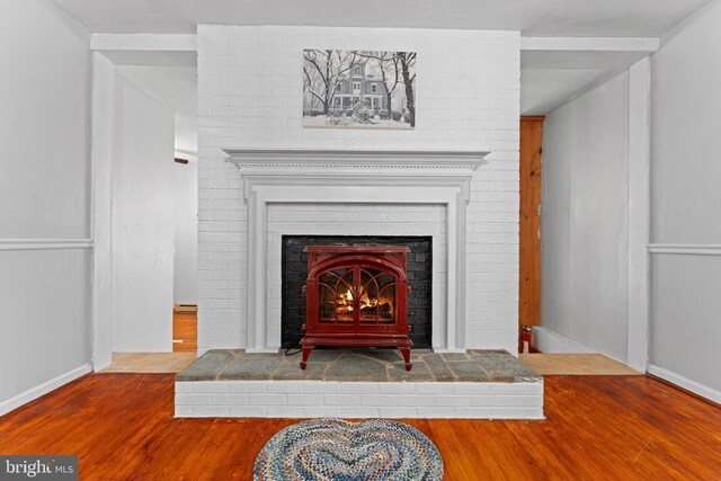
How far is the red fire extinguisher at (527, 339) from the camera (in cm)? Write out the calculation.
Edges: (526, 325), (525, 353)
Actual span ≈ 29.4 cm
Span in pixels = √((526 − 525)² + (353 − 325)²) = 28 px
Focal length ≈ 390 px
Depth = focal length × actual span ÷ span in pixels = 390 × 29.4 ÷ 28 = 409.5 cm
